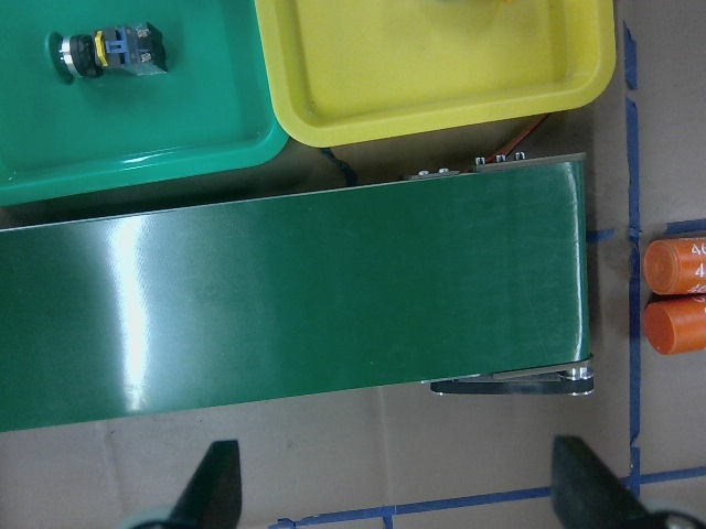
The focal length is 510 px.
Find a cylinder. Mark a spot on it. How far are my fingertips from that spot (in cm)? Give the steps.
Where the fingertips would meet: at (394, 452), depth ≈ 16.0 cm
Cylinder: at (675, 261), depth ≈ 41.0 cm
Ahead = object depth - fingertip depth = 41.0 - 16.0 = 25.0 cm
Right of the fingertips ≈ 24.4 cm
Down from the fingertips ≈ -6.0 cm
Distance = sqrt(ahead^2 + right^2 + down^2) = sqrt(25.0^2 + 24.4^2 + (-6.0)^2) = 35.4 cm
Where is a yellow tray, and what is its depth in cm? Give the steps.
Pixel: (361, 71)
Opposite edges: (268, 73), (611, 73)
Apparent size = 611 - 268 = 343 px
Real size ≈ 25.9 cm
Depth = focal length * real size / apparent size = 510 * 25.9 / 343 = 38.5 cm
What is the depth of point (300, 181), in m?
0.422
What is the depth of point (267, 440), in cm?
46.3
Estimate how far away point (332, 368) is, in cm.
37.7
